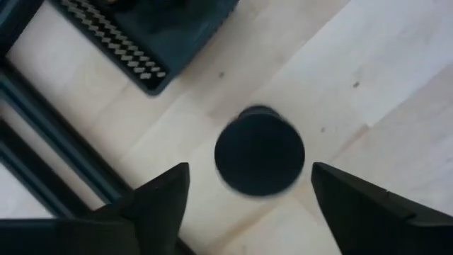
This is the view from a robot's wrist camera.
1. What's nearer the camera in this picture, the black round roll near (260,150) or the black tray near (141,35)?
the black round roll
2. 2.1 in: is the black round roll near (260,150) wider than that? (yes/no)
no
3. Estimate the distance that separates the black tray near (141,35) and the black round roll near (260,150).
0.17 m
